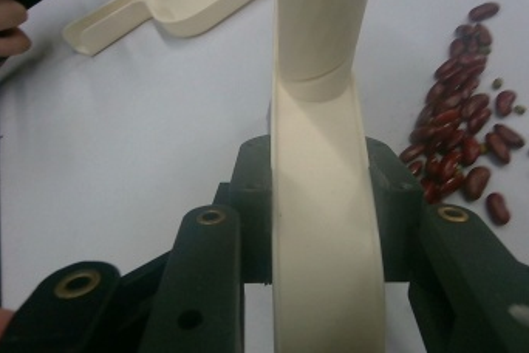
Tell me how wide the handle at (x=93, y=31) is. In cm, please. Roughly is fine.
3

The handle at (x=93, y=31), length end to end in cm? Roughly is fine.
8

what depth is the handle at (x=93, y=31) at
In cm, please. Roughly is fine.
30

